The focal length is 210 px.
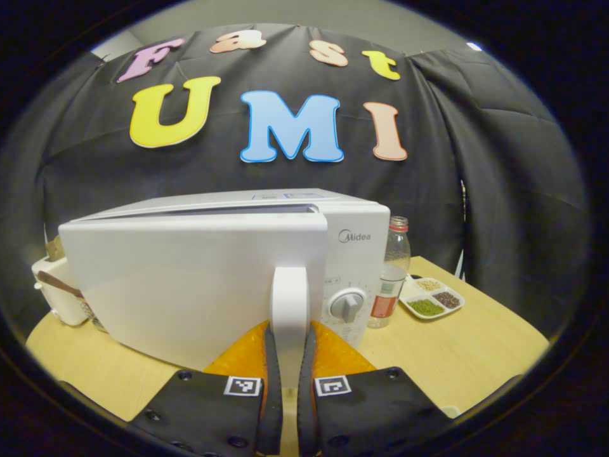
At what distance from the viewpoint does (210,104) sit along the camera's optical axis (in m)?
0.539

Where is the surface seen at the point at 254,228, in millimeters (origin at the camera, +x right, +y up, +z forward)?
(-34, 0, 134)

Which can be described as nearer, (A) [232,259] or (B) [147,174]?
(A) [232,259]

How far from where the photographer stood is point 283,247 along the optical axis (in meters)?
0.137

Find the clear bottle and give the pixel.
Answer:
[391,266]

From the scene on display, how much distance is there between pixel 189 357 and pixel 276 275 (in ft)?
0.596

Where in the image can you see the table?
[478,355]

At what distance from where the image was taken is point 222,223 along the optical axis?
13.4cm

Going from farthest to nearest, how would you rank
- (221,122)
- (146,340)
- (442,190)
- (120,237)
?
(442,190)
(221,122)
(146,340)
(120,237)

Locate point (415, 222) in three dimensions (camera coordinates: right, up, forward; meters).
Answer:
(0.509, 0.033, 0.826)

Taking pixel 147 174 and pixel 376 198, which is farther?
pixel 376 198

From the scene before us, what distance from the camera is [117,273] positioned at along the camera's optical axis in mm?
131

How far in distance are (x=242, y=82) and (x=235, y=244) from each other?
2.598 ft

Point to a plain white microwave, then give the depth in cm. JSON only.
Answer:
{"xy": [198, 279], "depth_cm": 14.0}

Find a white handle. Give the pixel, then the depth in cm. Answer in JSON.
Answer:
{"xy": [289, 298], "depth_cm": 12.0}

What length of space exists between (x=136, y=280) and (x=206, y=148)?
1.936ft

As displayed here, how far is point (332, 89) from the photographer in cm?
65.8

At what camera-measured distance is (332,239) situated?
0.620 feet

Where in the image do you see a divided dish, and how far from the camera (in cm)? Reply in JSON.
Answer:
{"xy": [431, 300], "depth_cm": 39.3}

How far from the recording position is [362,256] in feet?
0.661

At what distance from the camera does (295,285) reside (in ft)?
0.414

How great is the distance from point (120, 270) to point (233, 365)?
157 millimetres
